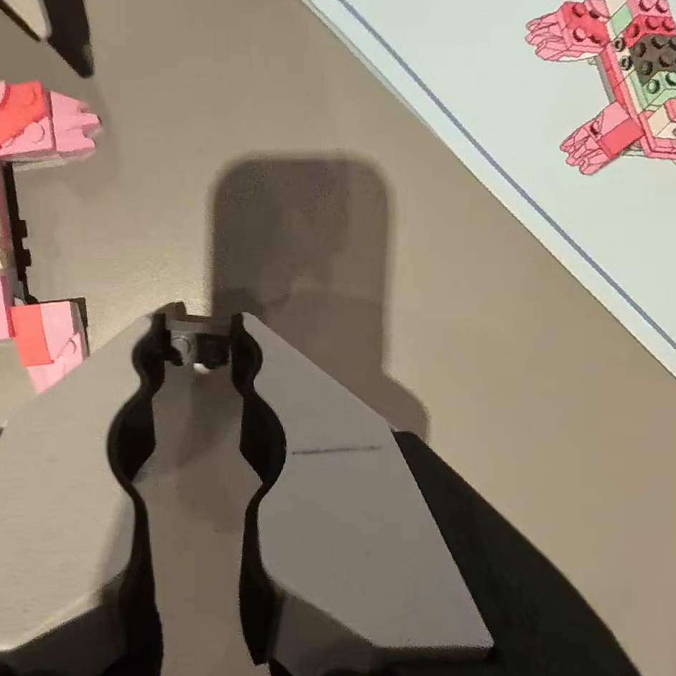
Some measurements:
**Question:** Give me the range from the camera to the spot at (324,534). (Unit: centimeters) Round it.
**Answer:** Its depth is about 8 cm.

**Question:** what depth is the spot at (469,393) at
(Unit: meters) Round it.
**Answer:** 0.17 m.

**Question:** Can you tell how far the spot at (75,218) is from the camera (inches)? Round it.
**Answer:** That's 6 in.

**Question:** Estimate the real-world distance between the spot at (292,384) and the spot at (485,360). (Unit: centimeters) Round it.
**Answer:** I'd say 8 cm.

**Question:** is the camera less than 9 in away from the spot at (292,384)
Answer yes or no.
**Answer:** Yes

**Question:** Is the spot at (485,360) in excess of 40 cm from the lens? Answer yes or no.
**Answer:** No

